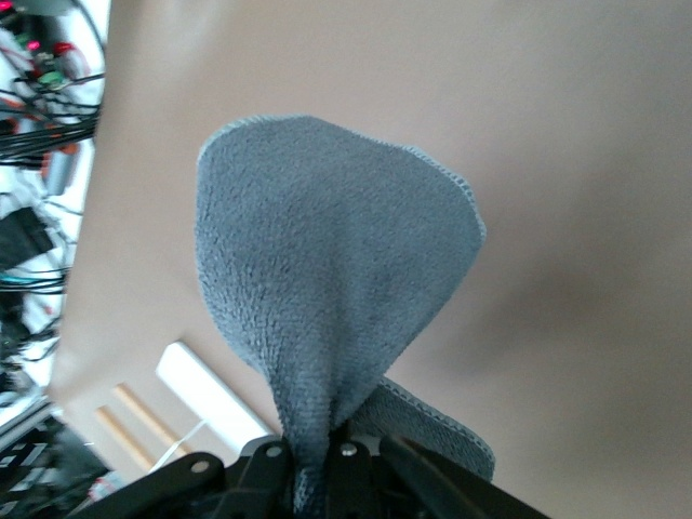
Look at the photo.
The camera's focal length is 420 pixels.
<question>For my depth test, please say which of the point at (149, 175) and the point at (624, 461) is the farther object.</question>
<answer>the point at (149, 175)</answer>
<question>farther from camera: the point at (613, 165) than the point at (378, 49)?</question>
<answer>no</answer>
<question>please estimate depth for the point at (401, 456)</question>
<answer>0.111 m</answer>
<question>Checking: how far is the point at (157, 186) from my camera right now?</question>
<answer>0.526 m</answer>
